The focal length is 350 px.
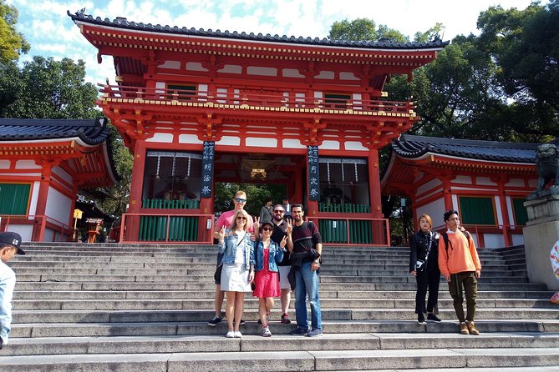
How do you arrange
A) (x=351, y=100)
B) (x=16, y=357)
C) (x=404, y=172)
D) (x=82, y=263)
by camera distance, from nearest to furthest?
(x=16, y=357)
(x=82, y=263)
(x=351, y=100)
(x=404, y=172)

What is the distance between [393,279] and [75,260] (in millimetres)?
7120

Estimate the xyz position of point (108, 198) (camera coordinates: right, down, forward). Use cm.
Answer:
(-1297, 98, 2688)

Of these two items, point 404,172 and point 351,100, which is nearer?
point 351,100

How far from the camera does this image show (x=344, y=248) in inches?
403

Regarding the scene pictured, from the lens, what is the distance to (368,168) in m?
13.3

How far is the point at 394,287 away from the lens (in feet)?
23.5

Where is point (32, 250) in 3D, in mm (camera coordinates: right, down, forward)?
(-6119, 1602, 8781)

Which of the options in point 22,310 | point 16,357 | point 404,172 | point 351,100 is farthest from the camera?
point 404,172

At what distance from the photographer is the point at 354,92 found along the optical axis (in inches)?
571

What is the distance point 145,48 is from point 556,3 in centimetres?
2119

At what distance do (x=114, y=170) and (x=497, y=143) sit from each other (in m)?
18.4

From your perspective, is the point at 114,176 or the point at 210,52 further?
the point at 114,176

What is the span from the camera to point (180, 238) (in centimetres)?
1164

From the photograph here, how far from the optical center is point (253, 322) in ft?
17.0

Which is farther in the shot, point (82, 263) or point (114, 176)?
point (114, 176)

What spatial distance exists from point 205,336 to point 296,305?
4.17 ft

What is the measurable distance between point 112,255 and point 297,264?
5879 mm

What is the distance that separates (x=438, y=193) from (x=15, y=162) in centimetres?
1595

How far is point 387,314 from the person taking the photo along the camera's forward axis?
5.68 meters

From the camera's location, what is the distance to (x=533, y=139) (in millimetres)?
22609

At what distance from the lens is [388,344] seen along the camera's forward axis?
466cm

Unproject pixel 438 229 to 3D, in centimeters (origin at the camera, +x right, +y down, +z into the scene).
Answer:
(641, 177, 1434)
